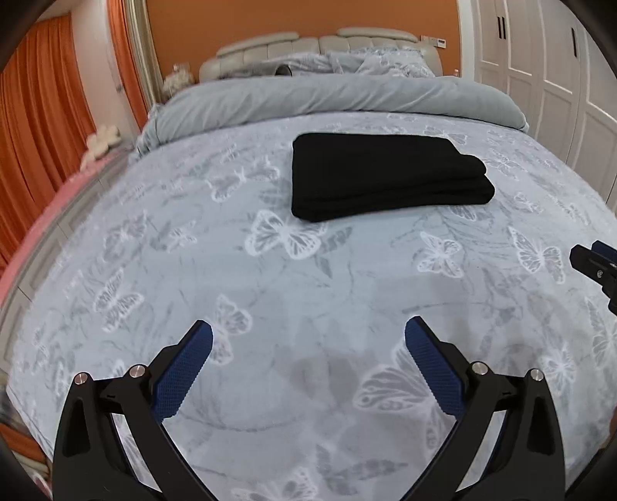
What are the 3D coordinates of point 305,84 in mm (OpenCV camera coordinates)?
(-5, -640, 754)

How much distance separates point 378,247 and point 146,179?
2.259 feet

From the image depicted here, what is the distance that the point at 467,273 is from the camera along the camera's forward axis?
22.5 cm

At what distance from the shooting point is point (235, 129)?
2.528ft

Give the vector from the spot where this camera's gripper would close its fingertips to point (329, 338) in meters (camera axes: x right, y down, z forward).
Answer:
(0.020, 0.045, 0.073)

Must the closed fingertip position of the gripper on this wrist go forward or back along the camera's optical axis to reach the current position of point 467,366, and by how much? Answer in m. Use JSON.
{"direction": "back", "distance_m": 0.066}

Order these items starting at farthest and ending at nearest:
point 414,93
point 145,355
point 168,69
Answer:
point 168,69
point 414,93
point 145,355

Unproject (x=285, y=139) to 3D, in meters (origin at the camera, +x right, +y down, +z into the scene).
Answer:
(-0.057, -0.295, 0.582)

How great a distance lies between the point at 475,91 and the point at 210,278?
3.597ft

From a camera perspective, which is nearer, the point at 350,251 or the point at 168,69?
the point at 350,251

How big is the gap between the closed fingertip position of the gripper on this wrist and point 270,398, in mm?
102

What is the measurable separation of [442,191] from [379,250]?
0.469ft

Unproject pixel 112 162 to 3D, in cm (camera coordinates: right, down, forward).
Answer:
(-145.5, -66.0, 122.9)

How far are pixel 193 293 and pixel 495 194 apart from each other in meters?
0.507

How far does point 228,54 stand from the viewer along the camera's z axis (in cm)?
127.4

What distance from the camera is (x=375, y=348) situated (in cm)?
19.0

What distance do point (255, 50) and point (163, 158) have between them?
50.20 inches

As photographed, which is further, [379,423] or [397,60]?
[397,60]

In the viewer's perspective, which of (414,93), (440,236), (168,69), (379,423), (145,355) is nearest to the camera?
(379,423)

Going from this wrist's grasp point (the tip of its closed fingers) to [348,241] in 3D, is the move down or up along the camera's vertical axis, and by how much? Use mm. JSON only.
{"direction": "up", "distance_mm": 45}

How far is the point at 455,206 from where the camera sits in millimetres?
310

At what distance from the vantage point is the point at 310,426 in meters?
0.150

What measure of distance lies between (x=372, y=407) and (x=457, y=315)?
0.121 meters

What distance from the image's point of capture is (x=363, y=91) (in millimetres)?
710

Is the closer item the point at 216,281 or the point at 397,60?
the point at 216,281

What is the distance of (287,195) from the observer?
0.378 metres

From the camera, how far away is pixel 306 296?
239 millimetres
